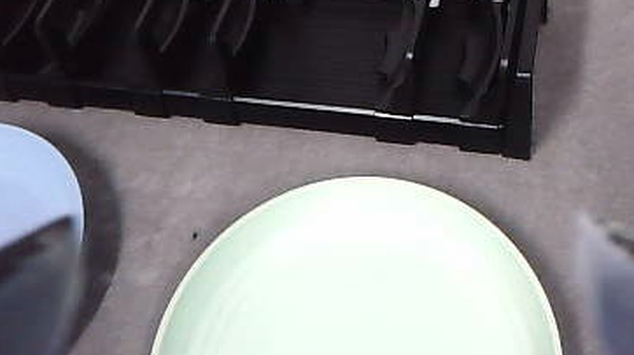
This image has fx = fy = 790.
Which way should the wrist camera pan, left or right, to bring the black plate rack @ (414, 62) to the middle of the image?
Right.

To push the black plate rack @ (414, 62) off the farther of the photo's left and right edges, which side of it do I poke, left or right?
Right.

